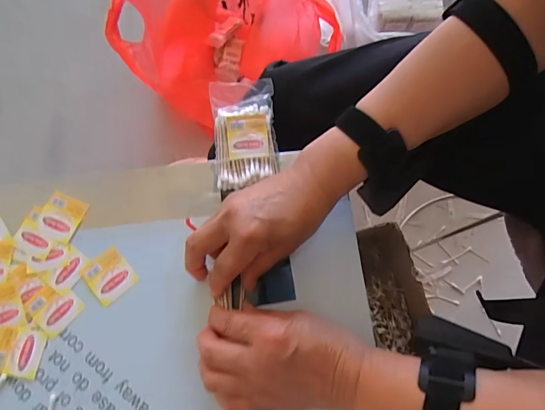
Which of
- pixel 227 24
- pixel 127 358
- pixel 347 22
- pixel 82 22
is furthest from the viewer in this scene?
pixel 82 22

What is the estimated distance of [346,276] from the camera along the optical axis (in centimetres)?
36.3

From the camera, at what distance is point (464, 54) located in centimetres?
27.1

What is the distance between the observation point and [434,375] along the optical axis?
269mm

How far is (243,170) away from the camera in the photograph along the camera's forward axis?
37.6 centimetres

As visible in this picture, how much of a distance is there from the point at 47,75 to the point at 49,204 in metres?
1.26

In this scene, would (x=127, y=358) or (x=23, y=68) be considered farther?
(x=23, y=68)

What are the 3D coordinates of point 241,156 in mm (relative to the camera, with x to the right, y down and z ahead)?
(-30, -47, 379)

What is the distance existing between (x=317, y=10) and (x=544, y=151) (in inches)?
18.85

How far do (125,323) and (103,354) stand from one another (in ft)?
0.10

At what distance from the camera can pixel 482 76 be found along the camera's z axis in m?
0.28

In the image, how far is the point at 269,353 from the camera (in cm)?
28.2

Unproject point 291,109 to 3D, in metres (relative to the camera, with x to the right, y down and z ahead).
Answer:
(0.019, -0.094, 0.388)

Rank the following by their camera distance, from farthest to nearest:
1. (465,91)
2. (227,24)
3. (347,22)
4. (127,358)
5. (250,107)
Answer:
(227,24), (347,22), (250,107), (127,358), (465,91)

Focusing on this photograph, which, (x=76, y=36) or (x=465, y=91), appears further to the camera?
(x=76, y=36)

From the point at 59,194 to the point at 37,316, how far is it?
0.378ft

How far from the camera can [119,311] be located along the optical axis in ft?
1.17

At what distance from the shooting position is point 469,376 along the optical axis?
0.27 meters

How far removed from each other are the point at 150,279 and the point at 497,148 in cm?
34.2

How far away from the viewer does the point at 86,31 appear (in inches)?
49.61

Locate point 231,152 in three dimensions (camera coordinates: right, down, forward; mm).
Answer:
(-39, -51, 379)

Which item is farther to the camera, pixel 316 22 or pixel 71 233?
pixel 316 22

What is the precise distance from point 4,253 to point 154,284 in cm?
14.4
